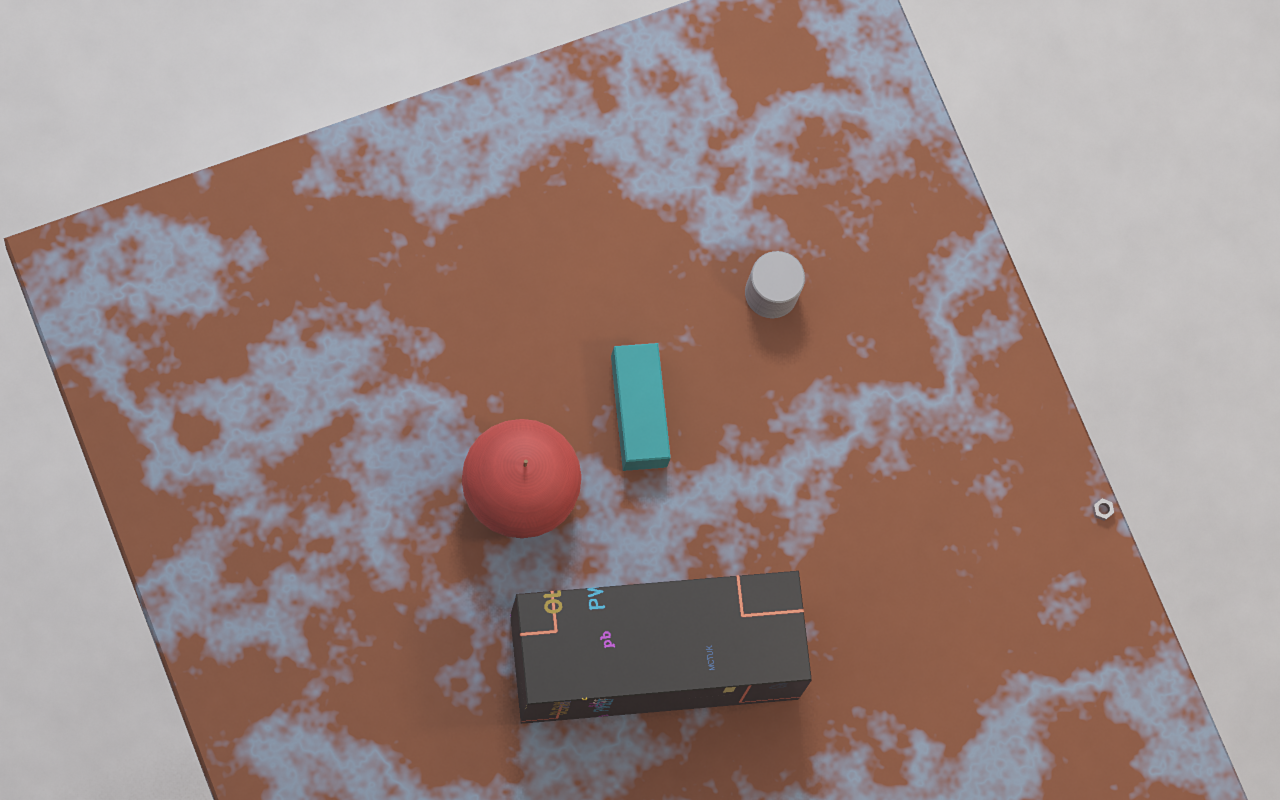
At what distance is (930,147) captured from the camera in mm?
2830

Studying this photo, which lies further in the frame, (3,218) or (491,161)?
(3,218)

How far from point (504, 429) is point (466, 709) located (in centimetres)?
19.3

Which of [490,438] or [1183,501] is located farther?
[1183,501]

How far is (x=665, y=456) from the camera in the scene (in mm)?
2724

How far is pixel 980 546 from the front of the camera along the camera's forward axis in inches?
108.52

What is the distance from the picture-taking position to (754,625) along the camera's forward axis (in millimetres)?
2654

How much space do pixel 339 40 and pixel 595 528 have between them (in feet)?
3.158

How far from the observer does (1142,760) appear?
2727mm

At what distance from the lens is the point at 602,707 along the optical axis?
104.94 inches

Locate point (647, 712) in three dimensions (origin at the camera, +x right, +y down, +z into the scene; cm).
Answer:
(0.5, 21.4, 270.2)

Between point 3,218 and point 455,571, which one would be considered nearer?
point 455,571

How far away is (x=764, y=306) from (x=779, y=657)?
0.864 feet

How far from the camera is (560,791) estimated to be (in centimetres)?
268.4

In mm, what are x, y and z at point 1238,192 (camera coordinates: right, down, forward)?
(547, -190, 3610)

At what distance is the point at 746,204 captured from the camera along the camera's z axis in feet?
9.208

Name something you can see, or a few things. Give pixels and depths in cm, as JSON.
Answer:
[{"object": "nut", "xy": [1107, 505], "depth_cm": 276.8}, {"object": "box", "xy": [660, 646], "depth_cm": 264.5}]

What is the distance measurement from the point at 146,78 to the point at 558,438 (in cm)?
99.3
